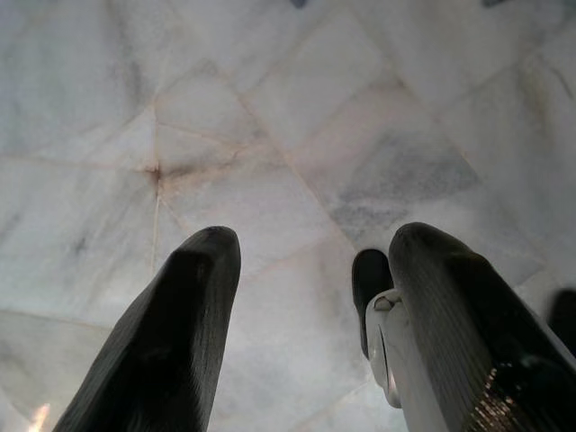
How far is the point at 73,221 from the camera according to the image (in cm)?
75.2

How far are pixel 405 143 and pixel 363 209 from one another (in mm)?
140

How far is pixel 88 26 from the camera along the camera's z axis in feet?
2.615

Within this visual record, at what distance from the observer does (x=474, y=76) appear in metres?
0.646

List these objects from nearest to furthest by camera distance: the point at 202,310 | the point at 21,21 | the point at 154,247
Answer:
the point at 202,310, the point at 154,247, the point at 21,21

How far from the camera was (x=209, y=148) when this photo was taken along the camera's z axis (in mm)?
709

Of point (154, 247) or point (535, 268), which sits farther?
point (154, 247)

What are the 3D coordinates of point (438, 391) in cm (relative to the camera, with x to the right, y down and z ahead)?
(3.0, 3.6, 7.4)

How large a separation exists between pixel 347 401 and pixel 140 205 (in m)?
0.541

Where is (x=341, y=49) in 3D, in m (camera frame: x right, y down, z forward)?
(0.094, -0.311, 0.678)

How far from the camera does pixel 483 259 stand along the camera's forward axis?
0.075 meters

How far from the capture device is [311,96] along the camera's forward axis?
0.683 meters

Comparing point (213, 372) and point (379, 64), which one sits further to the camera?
point (379, 64)

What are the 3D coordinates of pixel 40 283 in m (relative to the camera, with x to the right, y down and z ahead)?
(-0.523, 0.139, 0.759)

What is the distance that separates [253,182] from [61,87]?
494mm

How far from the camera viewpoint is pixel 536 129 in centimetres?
63.0

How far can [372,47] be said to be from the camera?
67.0 cm

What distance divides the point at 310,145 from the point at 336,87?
11.6 cm

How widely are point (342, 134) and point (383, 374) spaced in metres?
0.422

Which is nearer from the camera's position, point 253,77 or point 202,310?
point 202,310

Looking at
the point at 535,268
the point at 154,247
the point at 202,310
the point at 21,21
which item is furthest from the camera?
the point at 21,21

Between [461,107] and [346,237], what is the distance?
0.306 m

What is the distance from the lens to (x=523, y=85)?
2.089 feet
